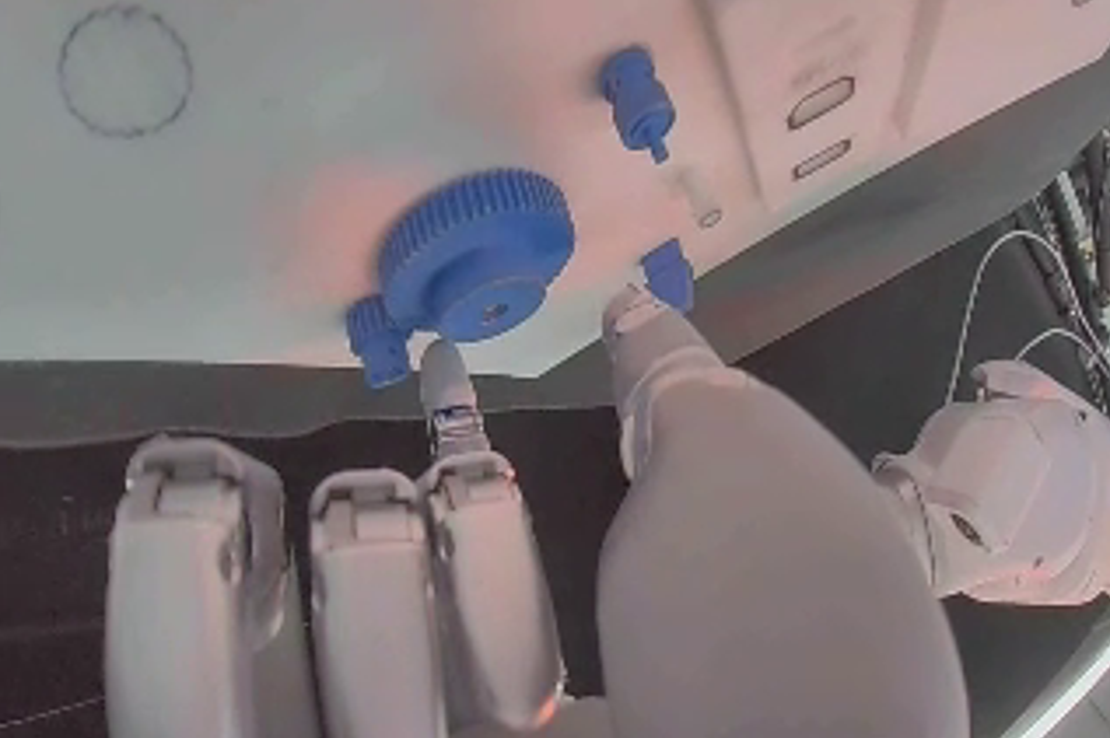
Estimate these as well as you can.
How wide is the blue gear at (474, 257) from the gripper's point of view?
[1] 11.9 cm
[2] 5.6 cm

[2]

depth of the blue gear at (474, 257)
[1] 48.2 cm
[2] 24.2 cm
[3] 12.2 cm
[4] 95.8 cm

[3]

